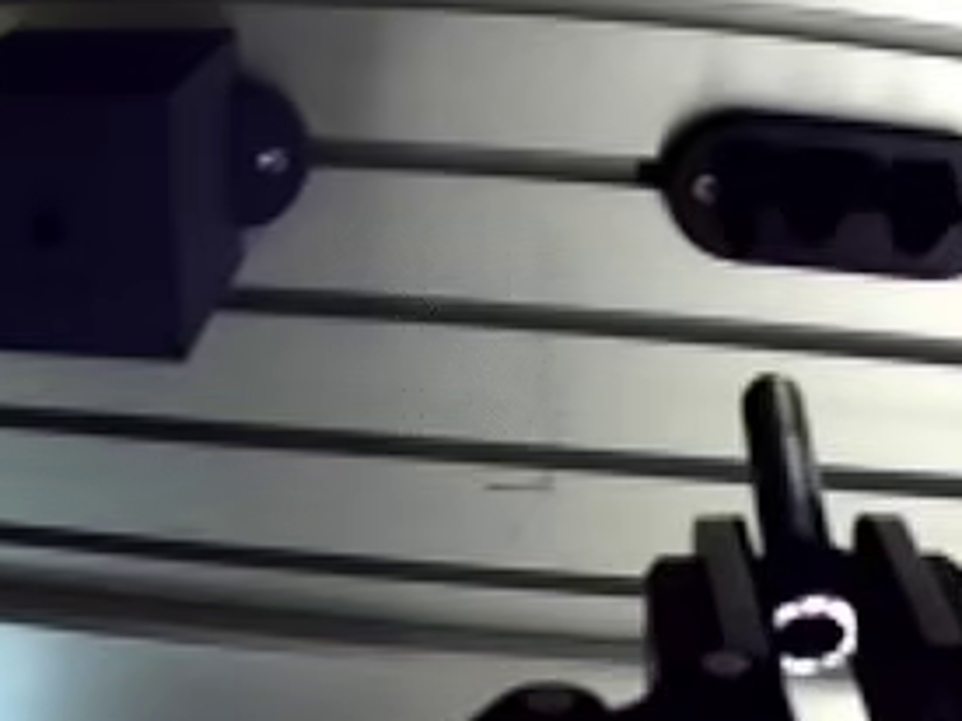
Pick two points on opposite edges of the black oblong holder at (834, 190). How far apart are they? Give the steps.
True size ~ 4.5 cm
Edge pixels: (821, 271), (836, 118)
Size in pixels = sqrt((836 - 821)**2 + (271 - 118)**2) = 154 px
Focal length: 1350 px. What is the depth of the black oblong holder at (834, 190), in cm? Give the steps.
Distance from the camera = focal length * true size / size in pixels = 1350 * 4.5 / 154 = 39.4 cm
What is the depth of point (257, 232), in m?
0.402
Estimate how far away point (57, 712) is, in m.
0.492
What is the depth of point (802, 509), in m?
0.180
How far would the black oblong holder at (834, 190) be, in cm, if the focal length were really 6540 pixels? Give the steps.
Distance from the camera = focal length * true size / size in pixels = 6540 * 4.5 / 154 = 191.1 cm
